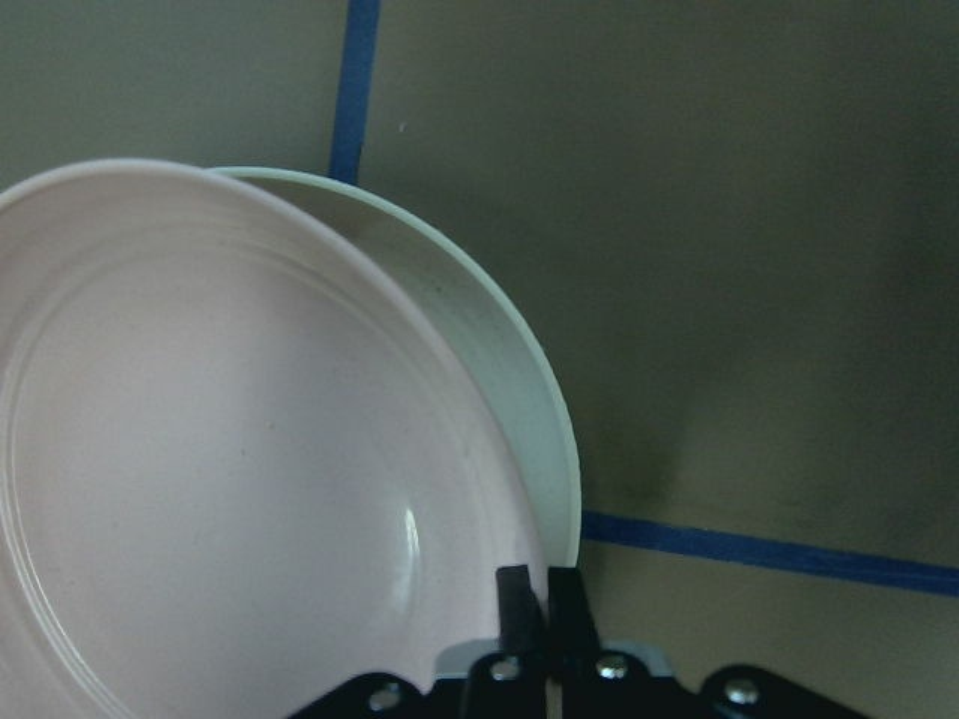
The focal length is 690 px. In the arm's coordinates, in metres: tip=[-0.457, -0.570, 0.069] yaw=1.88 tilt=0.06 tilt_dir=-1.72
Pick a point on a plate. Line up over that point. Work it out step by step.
Plate: pixel (264, 505)
Where the gripper would land: (534, 534)
Offset right in the image ≈ -0.073 m
Offset up in the image ≈ 0.017 m
Image right, in the arm's axes = (cos(yaw), sin(yaw)) = (cos(1.88), sin(1.88)) = (-0.304, 0.953)
Image up, in the arm's axes = (-sin(yaw), cos(yaw)) = (-0.953, -0.304)
Move = offset right × image right + offset up × image up = -0.073 × (-0.304, 0.953) + 0.017 × (-0.953, -0.304) = (0.006, -0.075) m
Target = tip + move = (-0.457, -0.570) + (0.006, -0.075) = (-0.451, -0.645) m
Length of the move = √(0.006² + (-0.075)²) = 0.075 m
Lined up before the move (within 0.02 m)? 0.075 ≥ 0.02, so no
